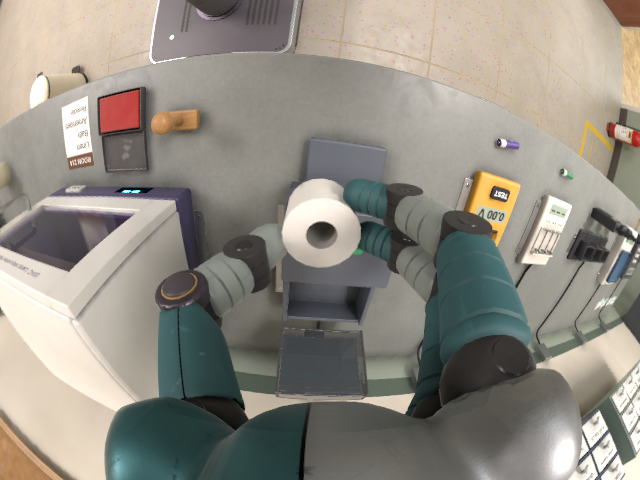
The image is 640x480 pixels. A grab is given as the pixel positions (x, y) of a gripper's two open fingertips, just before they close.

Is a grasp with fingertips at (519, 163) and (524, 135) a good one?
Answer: No

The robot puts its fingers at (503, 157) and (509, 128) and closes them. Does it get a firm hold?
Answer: Yes

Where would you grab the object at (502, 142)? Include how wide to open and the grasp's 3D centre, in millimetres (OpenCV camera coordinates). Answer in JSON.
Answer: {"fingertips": [[505, 153], [507, 133]], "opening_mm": 36, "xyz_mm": [324, -168, 317]}

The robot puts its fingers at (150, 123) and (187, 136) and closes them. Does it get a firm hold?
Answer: Yes

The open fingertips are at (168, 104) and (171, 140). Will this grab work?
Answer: Yes

